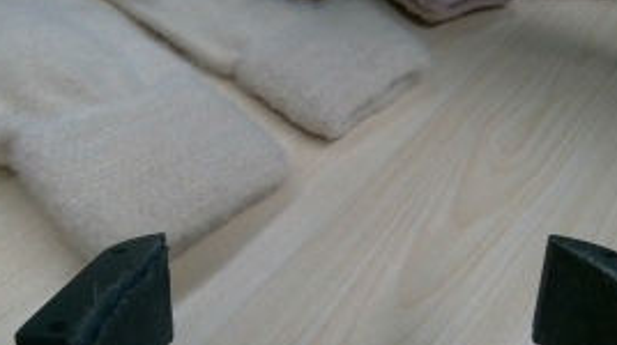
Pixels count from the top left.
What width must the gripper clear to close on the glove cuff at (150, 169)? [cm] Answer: Roughly 7.7 cm.
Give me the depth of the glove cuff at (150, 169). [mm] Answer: Roughly 160 mm.
